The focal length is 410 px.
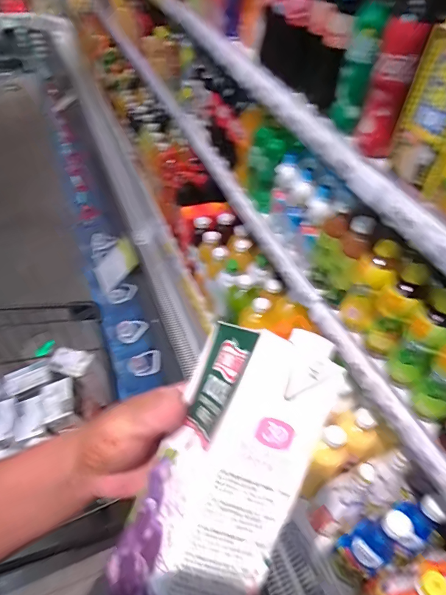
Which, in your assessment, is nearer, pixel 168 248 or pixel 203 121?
pixel 203 121

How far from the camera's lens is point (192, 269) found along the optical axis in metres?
1.414

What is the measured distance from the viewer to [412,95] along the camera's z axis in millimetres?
530

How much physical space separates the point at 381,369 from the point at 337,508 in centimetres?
29.5

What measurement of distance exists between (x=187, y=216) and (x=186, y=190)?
0.101m

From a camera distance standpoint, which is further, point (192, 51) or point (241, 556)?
point (192, 51)

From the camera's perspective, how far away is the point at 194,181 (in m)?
1.344

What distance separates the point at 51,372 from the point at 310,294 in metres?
0.594

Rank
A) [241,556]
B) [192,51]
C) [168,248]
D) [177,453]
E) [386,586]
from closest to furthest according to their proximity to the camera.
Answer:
[241,556], [177,453], [386,586], [192,51], [168,248]

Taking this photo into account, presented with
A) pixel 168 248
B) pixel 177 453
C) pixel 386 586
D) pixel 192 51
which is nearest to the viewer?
pixel 177 453

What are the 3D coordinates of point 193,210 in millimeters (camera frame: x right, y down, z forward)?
(-97, -287, 1337)

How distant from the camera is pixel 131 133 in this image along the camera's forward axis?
1703 mm

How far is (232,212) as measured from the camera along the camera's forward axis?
4.275 feet

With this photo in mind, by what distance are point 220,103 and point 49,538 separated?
1154 millimetres

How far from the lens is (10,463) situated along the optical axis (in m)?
0.337

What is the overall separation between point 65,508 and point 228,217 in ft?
3.556

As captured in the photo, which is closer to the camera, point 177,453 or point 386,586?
point 177,453

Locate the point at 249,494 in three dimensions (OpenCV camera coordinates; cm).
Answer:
(1.5, 11.0, 22.8)

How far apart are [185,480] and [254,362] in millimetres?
83

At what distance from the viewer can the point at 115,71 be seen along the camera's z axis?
1.841m

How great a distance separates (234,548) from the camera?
22.5 centimetres

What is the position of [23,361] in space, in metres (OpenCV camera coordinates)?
(-0.465, 0.150, 0.949)

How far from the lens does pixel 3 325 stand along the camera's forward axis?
958 mm
